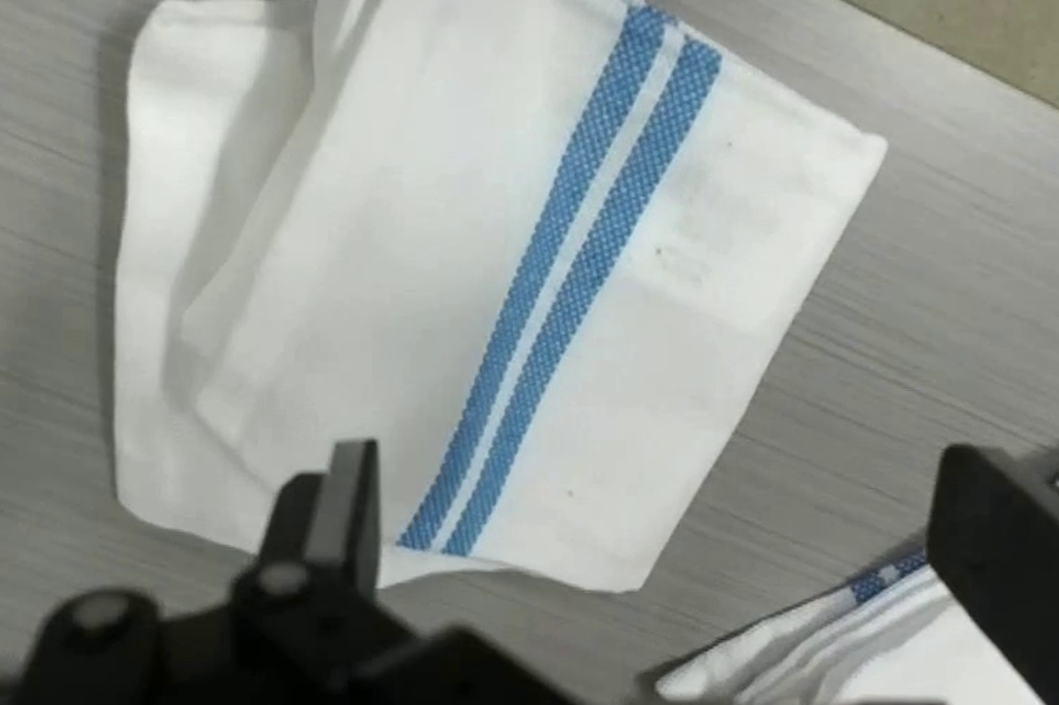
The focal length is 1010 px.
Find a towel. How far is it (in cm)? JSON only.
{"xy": [488, 214], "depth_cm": 24.9}
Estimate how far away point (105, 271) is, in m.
0.266
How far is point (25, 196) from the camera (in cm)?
25.8
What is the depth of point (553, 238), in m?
0.253
